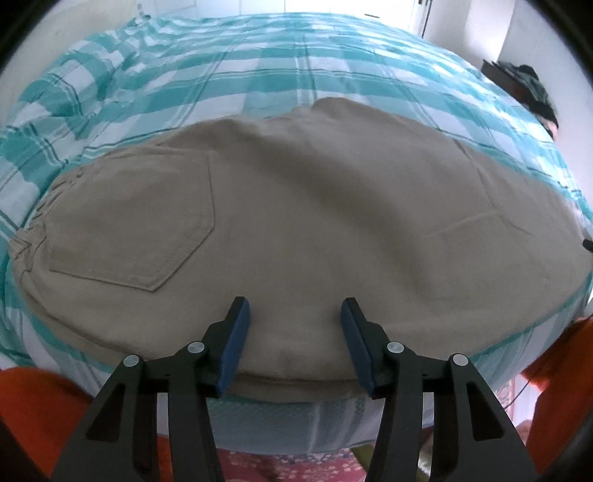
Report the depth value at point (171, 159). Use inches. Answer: 6.3 inches.
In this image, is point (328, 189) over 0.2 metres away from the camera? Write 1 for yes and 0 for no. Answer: 0
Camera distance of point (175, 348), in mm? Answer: 96 millimetres.
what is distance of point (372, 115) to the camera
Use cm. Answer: 21.7 centimetres.
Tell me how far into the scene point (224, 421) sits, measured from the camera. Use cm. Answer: 9.5 centimetres.
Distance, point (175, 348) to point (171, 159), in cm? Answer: 14.5 centimetres.
